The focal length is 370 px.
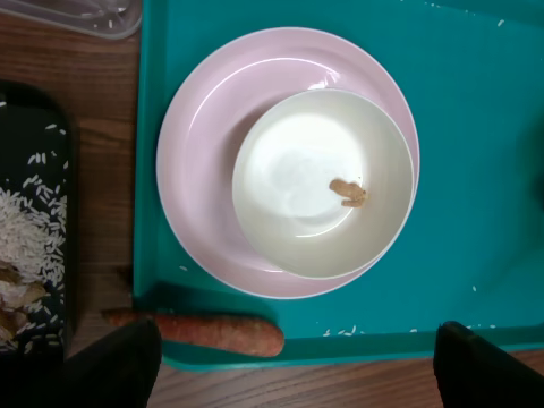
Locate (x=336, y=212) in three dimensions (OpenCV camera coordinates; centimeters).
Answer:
(4.9, 0.6, 27.9)

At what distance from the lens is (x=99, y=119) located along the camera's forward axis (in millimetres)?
250

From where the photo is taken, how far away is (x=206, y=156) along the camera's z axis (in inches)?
10.02

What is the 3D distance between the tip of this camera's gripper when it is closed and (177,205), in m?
0.172

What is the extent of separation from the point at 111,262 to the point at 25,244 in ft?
0.172

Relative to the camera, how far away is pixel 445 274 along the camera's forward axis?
0.316 meters

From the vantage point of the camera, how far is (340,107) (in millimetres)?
241

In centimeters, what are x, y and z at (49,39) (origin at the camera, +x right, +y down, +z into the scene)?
(-13.8, -10.3, 23.8)

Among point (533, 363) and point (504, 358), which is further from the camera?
point (533, 363)

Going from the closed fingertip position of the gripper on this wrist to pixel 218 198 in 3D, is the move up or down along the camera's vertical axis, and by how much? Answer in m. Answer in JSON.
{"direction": "up", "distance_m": 0.038}

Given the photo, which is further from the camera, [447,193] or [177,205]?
[447,193]

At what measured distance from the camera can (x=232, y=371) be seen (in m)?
0.296

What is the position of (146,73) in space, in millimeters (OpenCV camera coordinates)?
(-77, -81, 234)

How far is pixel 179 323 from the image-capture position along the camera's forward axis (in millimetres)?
250

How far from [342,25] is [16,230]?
261mm

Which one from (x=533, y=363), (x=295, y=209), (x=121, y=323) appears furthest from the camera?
(x=533, y=363)

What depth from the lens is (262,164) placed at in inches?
10.50

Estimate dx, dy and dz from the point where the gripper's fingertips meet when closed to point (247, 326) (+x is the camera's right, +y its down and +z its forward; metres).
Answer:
(-0.023, 0.054, 0.169)

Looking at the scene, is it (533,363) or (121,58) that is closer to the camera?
(121,58)

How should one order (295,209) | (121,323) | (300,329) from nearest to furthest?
1. (121,323)
2. (295,209)
3. (300,329)

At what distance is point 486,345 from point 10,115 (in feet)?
0.910

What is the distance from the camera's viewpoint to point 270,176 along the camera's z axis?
26.9 centimetres

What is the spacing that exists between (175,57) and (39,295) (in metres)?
0.182

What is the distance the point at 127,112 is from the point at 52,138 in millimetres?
49

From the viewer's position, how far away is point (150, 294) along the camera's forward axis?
26.3 centimetres

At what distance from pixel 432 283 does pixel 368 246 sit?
0.101m

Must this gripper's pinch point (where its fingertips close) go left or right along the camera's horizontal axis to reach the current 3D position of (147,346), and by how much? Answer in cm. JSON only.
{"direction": "left", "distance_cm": 3.6}
